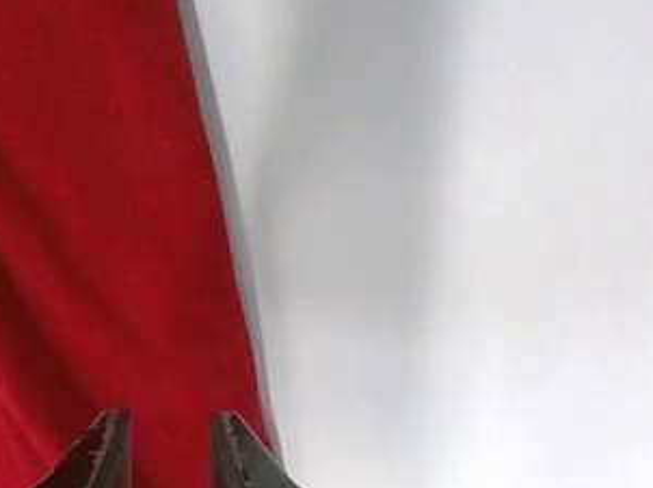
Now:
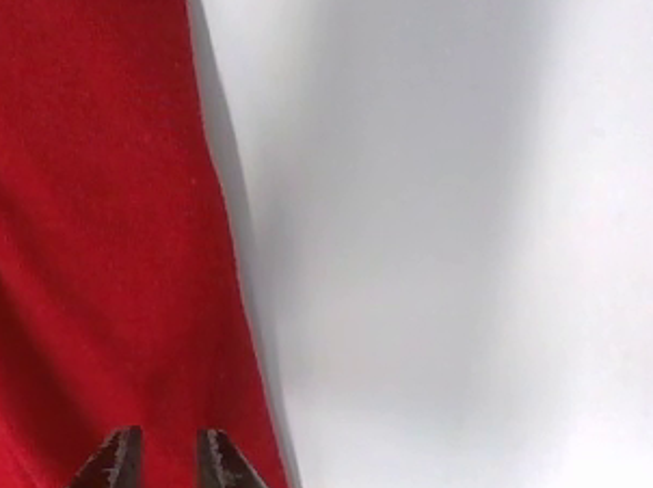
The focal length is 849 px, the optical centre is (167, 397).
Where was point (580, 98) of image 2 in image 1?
[518, 104]
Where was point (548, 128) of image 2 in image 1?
[492, 131]
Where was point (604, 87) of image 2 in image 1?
[538, 94]
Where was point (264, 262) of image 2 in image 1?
[245, 258]
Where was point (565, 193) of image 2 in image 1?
[509, 187]
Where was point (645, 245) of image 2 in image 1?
[579, 231]
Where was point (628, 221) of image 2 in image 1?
[563, 210]
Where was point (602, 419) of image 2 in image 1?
[550, 390]
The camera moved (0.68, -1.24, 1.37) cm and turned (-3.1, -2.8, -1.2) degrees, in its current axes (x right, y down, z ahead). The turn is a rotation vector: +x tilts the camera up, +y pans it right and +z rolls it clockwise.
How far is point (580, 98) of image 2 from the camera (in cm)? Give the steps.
In image 1: (518, 104)
Lens distortion: small
With the camera's turn undone = (518, 104) rotated by (3.1, 2.8, 1.2) degrees = (582, 53)
Parallax in y = 53 - 98 = -45 px
Pixels from centre = 53 - 397 = -344 px
Depth = (focal length * move down - pixels from centre * move ahead) / parallax = (849 * (-1.24) - (-344) * 1.37) / (-45) = (-1052.76 - (-471.28)) / (-45) = -581.48 / (-45) = 12.9 cm
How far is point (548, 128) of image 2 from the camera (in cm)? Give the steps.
In image 1: (492, 131)
Lens distortion: small
With the camera's turn undone = (492, 131) rotated by (3.1, 2.8, 1.2) degrees = (553, 81)
Parallax in y = 81 - 128 = -47 px
Pixels from centre = 81 - 397 = -316 px
Depth = (focal length * move down - pixels from centre * move ahead) / parallax = (849 * (-1.24) - (-316) * 1.37) / (-47) = (-1052.76 - (-432.92)) / (-47) = -619.84 / (-47) = 13.2 cm
